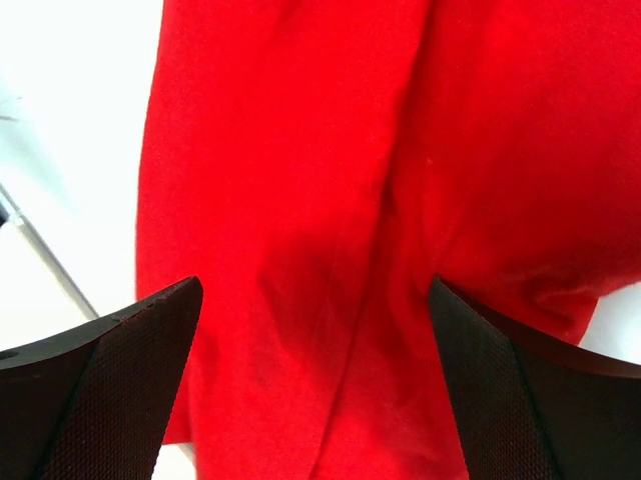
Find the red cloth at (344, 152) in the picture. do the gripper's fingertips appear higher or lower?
lower
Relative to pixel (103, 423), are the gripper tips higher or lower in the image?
higher
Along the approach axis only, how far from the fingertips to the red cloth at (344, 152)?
0.027 meters
